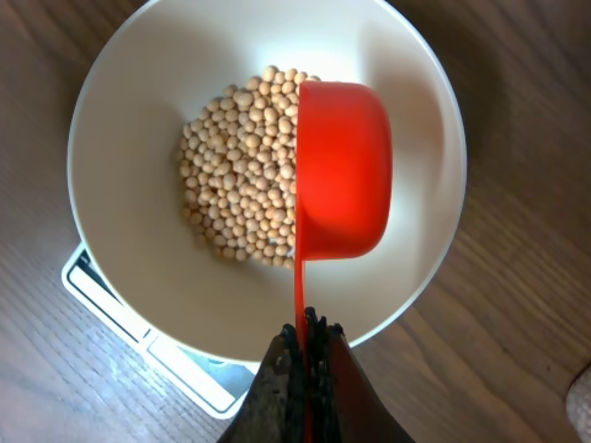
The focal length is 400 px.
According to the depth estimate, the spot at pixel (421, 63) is 6.3in from the camera.
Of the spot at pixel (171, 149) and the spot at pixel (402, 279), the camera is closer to the spot at pixel (402, 279).
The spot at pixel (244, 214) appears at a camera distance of 8.9in.
